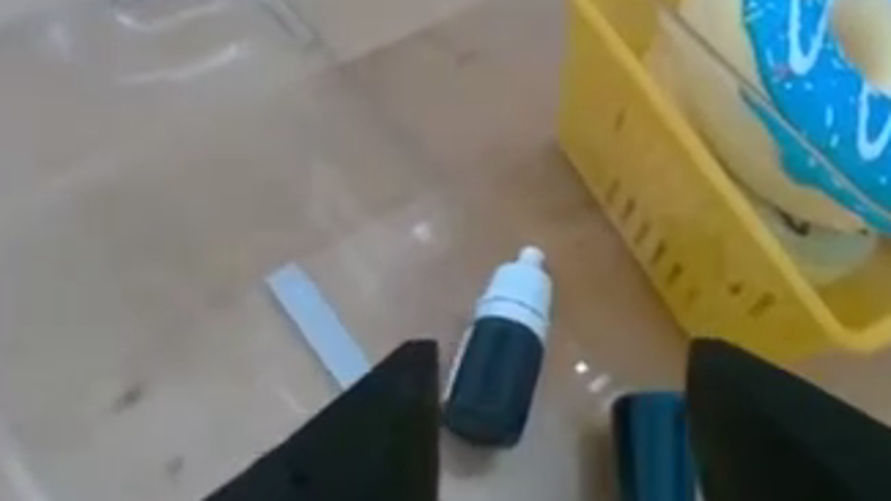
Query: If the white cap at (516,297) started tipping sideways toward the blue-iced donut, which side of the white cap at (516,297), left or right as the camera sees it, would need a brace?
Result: right
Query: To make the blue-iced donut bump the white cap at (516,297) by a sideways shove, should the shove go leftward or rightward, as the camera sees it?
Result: leftward
